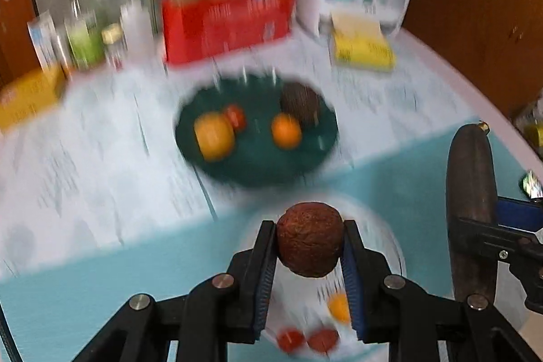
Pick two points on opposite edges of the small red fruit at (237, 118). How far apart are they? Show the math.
Actual size ~ 4.1 cm
Endpoints: (229, 105), (244, 128)
Size in pixels = sqrt((244 - 229)**2 + (128 - 105)**2) = 27 px
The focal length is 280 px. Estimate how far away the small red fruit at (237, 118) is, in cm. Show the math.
Depth = focal length * actual size / size in pixels = 280 * 4.1 / 27 = 42.5 cm
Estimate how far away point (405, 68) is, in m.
0.620
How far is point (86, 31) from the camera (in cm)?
38.6
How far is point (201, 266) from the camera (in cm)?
28.2
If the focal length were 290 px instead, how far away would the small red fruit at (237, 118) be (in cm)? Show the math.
Depth = focal length * actual size / size in pixels = 290 * 4.1 / 27 = 44.0 cm
